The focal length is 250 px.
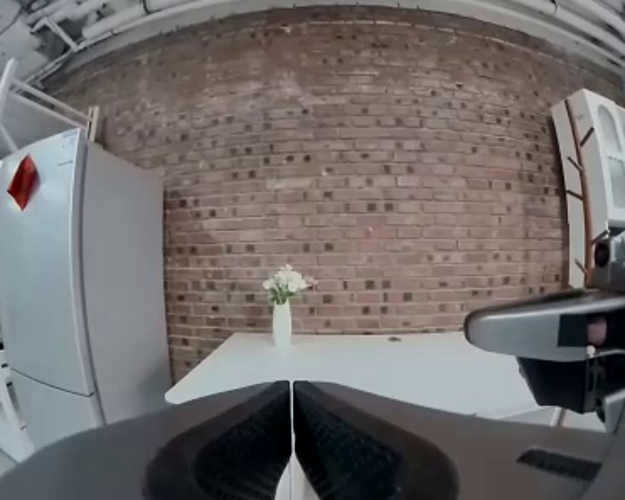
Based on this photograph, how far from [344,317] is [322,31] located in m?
1.524

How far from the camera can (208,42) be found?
1181 millimetres

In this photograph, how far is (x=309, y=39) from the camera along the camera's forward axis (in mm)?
1168

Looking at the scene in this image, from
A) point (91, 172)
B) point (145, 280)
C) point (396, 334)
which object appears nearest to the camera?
point (91, 172)

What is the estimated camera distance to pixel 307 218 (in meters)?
1.161

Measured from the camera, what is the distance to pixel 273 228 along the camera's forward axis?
1163 mm

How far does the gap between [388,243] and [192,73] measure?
139.5 centimetres

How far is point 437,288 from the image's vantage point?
3.764 ft

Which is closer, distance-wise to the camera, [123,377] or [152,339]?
[123,377]

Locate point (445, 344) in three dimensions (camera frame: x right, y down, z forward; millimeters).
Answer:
(567, 394, 983)

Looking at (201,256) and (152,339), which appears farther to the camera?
(201,256)

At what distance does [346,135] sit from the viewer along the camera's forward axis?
3.802ft

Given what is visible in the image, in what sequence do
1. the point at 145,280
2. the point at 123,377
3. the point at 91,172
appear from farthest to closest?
1. the point at 145,280
2. the point at 123,377
3. the point at 91,172

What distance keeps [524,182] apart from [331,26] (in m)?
1.345

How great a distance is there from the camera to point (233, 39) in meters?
1.178

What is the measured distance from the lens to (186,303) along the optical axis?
1.171m

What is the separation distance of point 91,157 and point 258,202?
70.7 cm

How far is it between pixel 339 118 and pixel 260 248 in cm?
73.2

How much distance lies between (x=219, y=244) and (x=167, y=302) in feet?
1.376

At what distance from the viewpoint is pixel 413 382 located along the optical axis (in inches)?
27.34

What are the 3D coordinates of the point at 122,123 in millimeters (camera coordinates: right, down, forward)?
(-1108, -763, 1190)

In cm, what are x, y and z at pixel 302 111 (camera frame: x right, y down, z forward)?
(-4.2, -67.7, 116.3)
